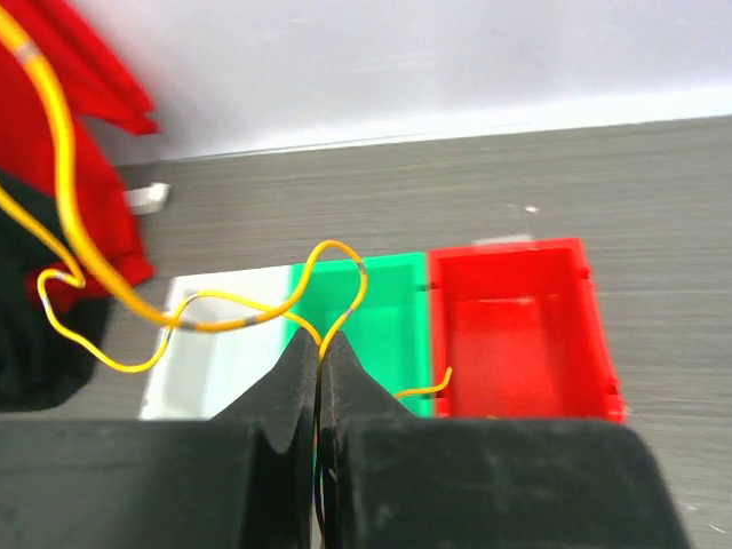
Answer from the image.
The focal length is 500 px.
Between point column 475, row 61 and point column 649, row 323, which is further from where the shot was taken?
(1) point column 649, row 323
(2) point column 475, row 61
(2) point column 475, row 61
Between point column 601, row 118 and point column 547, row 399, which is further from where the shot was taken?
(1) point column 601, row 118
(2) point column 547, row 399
(1) point column 601, row 118
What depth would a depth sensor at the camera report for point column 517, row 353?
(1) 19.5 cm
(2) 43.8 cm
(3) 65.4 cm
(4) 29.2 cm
(2) 43.8 cm
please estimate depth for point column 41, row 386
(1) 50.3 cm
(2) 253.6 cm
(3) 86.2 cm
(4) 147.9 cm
(1) 50.3 cm
